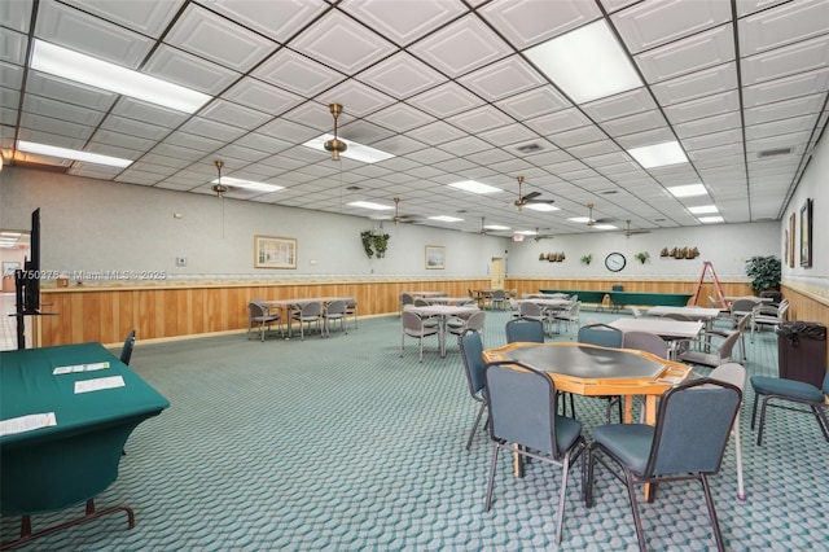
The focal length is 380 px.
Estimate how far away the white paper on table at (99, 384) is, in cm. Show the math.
Endpoints: (73, 388), (124, 380)
True size ≈ 29.5 cm
Apparent size = √((124 - 73)² + (388 - 380)²) = 52 px
Distance = focal length × true size / apparent size = 380 × 29.5 / 52 = 215.6 cm
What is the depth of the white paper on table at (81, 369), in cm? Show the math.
Endpoints: (52, 371), (110, 365)
True size ≈ 38.6 cm
Apparent size = √((110 - 52)² + (371 - 365)²) = 58 px
Distance = focal length × true size / apparent size = 380 × 38.6 / 58 = 252.9 cm
